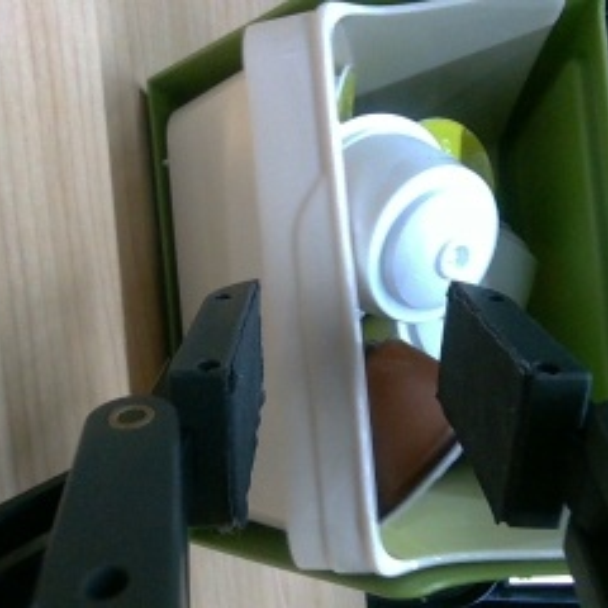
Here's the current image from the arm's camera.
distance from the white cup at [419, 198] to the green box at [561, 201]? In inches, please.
3.3 inches
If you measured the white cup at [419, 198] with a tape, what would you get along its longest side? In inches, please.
1.8 inches
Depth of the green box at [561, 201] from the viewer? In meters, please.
0.161 meters
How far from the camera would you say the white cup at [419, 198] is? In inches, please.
3.9 inches
